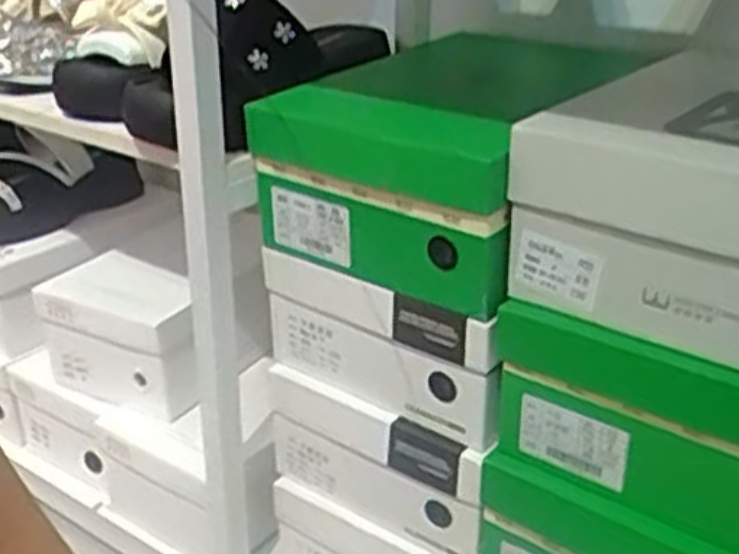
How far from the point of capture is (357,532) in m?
0.788

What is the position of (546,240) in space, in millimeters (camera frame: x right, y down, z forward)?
(113, -24, 596)

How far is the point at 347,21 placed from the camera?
34.98 inches

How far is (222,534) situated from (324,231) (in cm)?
32.1

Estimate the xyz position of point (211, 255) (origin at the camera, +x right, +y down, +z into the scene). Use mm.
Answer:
(-122, -16, 724)

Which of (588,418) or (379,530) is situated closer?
(588,418)

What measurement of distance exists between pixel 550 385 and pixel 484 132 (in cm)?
17.3

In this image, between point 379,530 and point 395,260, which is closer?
point 395,260

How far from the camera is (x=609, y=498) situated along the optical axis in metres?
0.627

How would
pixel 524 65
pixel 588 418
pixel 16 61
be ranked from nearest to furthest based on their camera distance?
pixel 588 418 → pixel 524 65 → pixel 16 61

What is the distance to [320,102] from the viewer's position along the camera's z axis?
27.41 inches

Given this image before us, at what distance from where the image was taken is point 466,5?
2.873 feet

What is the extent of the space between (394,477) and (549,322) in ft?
0.679

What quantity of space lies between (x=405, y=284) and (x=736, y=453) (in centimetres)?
24.8

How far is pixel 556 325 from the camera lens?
0.610 meters

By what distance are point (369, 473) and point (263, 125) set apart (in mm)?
290

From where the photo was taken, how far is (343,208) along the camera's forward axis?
0.671m

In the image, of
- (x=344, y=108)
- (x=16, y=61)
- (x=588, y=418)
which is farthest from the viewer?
(x=16, y=61)

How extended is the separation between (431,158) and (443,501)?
0.269 meters

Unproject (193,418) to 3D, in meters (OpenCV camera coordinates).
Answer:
(-0.166, 0.134, 0.890)

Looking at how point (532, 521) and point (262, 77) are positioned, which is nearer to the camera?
point (532, 521)

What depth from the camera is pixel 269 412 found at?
2.702ft

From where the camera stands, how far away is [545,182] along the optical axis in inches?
22.43
